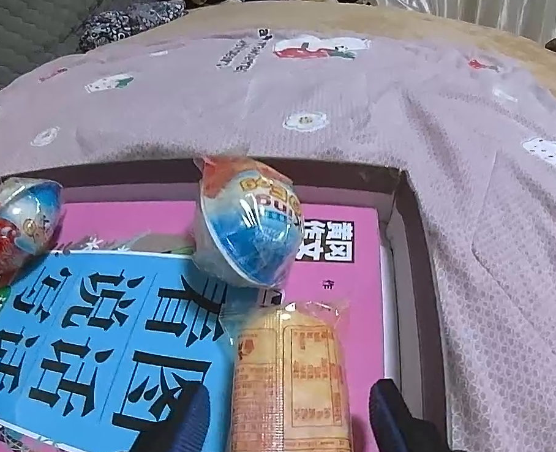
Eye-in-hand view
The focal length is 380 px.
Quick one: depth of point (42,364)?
151 mm
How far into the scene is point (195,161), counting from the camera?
228 mm
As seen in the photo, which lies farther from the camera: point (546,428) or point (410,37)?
point (410,37)
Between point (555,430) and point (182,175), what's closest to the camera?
point (555,430)
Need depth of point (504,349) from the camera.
143 mm
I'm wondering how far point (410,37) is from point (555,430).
769 mm
